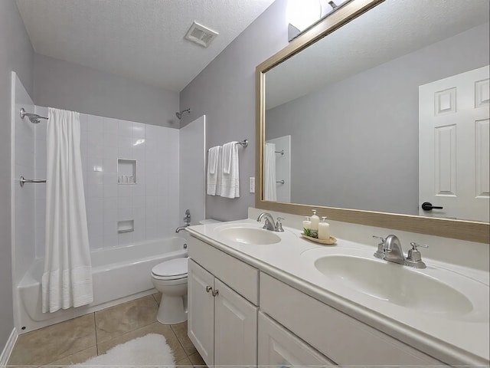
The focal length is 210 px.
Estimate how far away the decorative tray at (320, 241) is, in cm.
97.0
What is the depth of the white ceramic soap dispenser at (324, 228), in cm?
98.5
